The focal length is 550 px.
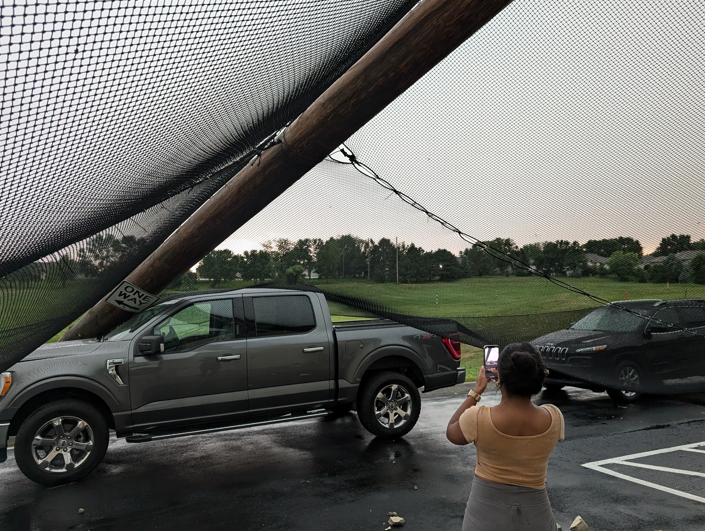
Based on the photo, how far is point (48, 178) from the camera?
8.39 feet

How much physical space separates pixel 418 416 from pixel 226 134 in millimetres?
5114

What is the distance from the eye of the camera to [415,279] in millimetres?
5187

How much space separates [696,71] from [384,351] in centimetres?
466

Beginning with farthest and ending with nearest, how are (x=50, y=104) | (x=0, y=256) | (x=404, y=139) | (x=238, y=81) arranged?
1. (x=404, y=139)
2. (x=238, y=81)
3. (x=0, y=256)
4. (x=50, y=104)

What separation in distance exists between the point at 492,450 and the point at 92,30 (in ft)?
7.53

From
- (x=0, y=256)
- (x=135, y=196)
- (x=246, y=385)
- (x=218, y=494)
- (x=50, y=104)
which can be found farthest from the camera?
(x=246, y=385)

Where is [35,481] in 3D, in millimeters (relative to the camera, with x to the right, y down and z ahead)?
(-3190, 2167, 5587)

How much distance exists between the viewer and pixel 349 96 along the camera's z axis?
346cm

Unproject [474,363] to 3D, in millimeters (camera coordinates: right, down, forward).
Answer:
(2880, 2319, 12966)

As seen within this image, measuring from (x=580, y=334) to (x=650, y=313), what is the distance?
3309 millimetres

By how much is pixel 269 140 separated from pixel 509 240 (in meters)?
2.21

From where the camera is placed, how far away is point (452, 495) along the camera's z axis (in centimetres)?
509

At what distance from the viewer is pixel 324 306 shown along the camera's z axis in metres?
7.26

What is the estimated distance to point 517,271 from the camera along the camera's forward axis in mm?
4906

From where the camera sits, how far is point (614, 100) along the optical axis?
392cm

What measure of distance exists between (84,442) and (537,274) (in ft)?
16.1

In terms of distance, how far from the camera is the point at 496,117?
4.19 m

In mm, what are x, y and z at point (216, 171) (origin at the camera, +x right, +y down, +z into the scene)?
(-1056, -735, 4273)

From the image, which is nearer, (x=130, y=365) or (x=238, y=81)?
(x=238, y=81)

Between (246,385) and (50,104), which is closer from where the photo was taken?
(50,104)

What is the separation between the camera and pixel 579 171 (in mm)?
4276

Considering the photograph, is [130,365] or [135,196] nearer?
[135,196]
